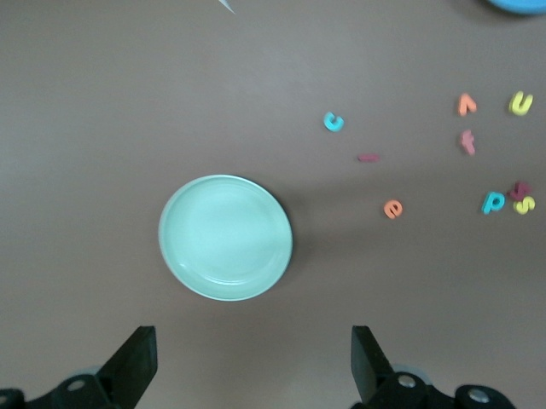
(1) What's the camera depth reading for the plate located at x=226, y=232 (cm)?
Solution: around 50.6 centimetres
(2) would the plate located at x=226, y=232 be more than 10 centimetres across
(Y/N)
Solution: Y
